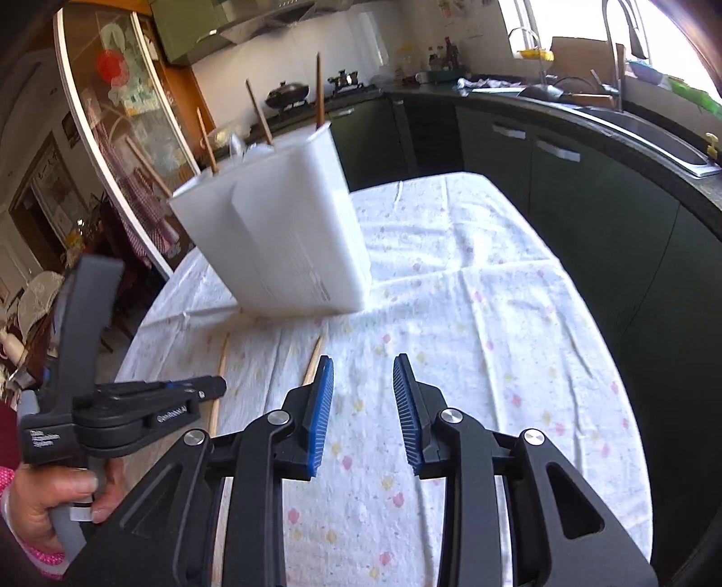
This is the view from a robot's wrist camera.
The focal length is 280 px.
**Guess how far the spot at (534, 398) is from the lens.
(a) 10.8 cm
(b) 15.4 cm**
b

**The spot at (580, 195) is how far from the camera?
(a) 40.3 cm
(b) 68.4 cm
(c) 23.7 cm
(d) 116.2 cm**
a

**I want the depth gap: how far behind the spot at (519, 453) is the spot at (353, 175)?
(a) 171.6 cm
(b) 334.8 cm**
a

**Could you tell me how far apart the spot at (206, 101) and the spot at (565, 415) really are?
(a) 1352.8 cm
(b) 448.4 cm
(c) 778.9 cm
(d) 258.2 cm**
d

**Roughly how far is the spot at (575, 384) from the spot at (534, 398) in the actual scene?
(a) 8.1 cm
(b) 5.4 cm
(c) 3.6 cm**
c

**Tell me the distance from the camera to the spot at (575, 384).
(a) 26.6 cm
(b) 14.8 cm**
b

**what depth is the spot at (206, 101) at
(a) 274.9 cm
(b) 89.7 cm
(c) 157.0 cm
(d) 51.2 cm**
c

